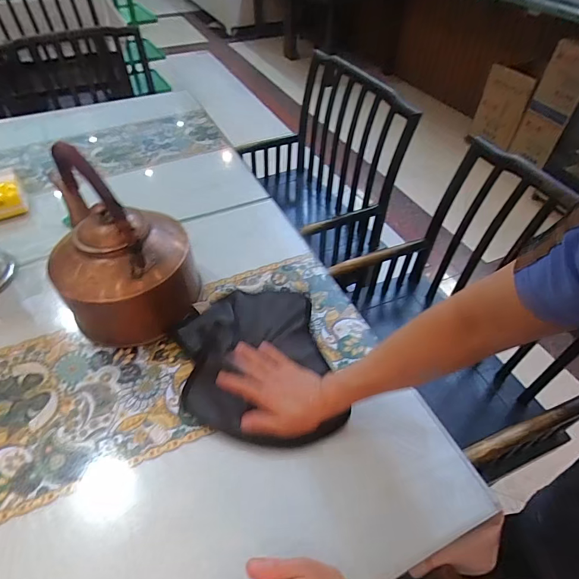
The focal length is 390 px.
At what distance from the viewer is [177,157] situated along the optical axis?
0.994 m

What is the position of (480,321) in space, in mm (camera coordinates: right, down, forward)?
(194, 32, 392)

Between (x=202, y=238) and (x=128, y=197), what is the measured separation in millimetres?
309

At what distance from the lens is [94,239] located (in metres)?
0.549

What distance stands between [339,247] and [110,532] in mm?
964

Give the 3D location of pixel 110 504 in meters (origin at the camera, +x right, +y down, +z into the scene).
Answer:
(-0.212, 0.255, 0.457)

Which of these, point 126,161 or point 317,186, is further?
point 317,186

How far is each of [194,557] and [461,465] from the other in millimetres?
341

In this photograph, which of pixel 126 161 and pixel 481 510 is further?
pixel 126 161

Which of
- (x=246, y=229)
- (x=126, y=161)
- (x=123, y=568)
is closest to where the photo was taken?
(x=123, y=568)

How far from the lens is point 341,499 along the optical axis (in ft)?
1.561

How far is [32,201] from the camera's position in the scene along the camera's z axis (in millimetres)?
863

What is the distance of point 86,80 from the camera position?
2.331m

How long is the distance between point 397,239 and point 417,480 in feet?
5.848

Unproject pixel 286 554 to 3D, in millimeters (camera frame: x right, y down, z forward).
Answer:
(-4, 299, 436)

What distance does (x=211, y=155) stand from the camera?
990 mm

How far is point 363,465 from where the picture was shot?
0.496m

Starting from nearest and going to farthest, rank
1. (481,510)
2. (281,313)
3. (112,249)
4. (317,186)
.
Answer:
(481,510)
(112,249)
(281,313)
(317,186)

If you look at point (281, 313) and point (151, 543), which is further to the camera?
point (281, 313)

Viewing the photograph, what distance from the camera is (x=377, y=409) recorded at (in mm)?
531

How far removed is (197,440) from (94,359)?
8.32 inches

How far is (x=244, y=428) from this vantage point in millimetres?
498

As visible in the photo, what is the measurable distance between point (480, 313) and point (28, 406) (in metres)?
0.591
